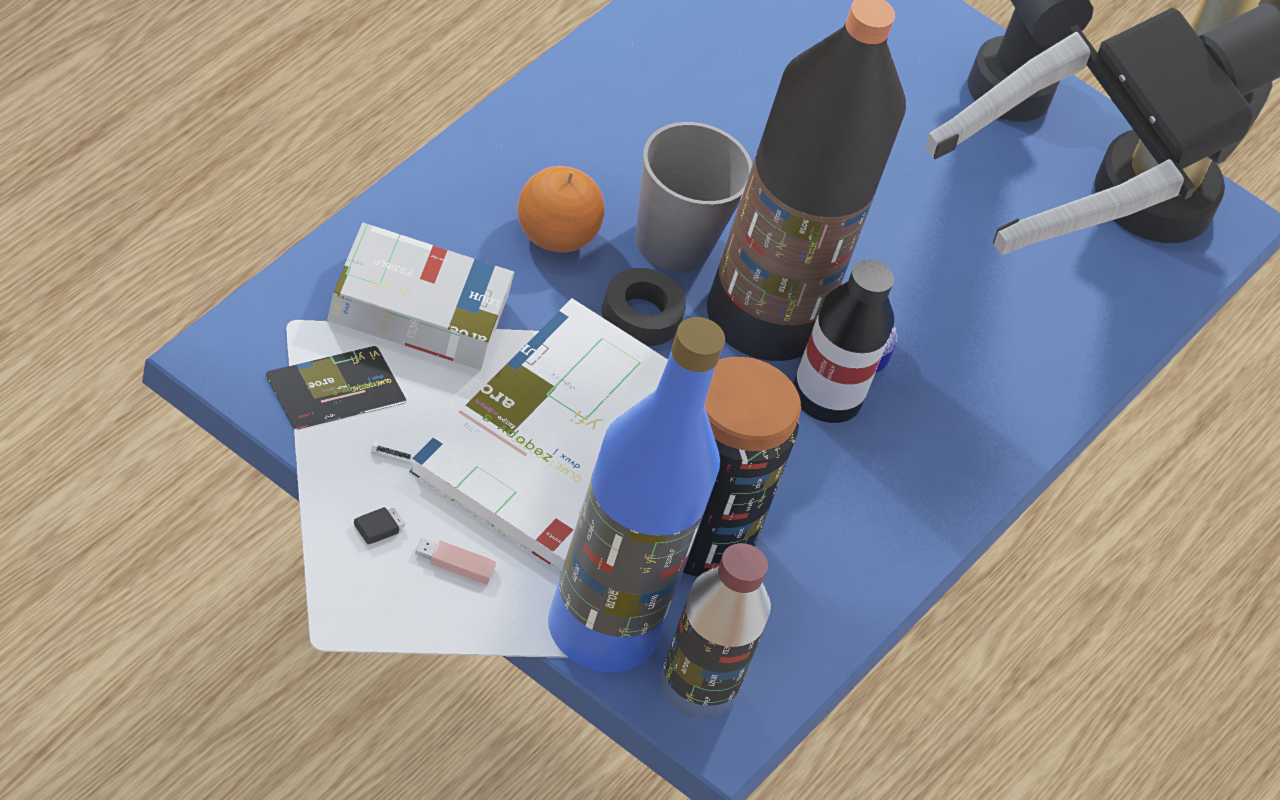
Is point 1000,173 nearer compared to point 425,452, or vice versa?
point 425,452

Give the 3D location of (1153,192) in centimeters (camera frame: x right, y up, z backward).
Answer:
(31.7, 12.8, -225.1)

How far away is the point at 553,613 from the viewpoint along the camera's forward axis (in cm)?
242.5

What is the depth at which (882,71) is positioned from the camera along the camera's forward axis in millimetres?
2454

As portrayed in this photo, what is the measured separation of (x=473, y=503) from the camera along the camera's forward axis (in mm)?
2482

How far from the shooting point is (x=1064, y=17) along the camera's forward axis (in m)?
2.775

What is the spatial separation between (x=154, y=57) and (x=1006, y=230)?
1.718 metres

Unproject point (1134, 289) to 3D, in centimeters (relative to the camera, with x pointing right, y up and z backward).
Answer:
(37.5, 8.4, -276.3)

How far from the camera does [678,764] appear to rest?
7.854 ft

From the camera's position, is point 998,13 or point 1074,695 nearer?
point 1074,695

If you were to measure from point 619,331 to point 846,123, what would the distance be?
25.1 cm

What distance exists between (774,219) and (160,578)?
100.9 centimetres

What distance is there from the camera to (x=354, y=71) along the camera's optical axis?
3816 millimetres

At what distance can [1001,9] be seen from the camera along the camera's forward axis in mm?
4091

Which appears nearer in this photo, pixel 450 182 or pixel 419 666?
pixel 450 182

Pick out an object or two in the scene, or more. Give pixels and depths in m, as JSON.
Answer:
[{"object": "bottle", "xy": [846, 344], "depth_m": 2.548}]

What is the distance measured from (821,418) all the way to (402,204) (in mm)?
345

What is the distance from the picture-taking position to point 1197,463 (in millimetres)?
3706
